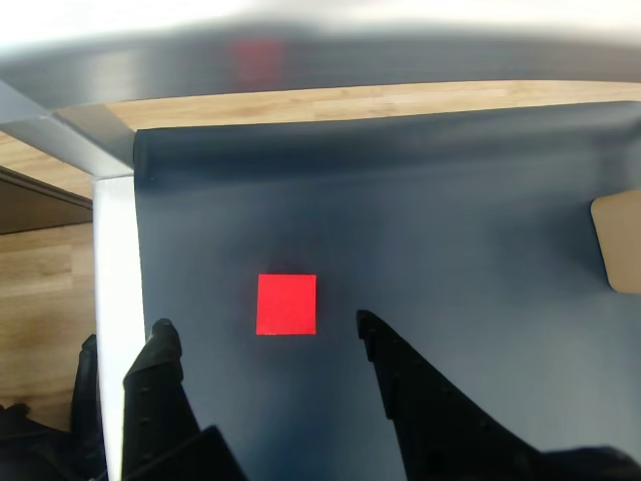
1. From where this photo was taken, how far away is the spot at pixel (168, 286)?
15.8 cm
2. What depth would a depth sensor at the camera report for the spot at pixel (237, 251)?
16.2 cm
3. Can you measure the spot at pixel (422, 266) to the spot at pixel (195, 180)?
16.1 cm
4. depth of the spot at pixel (195, 180)
16.5 cm
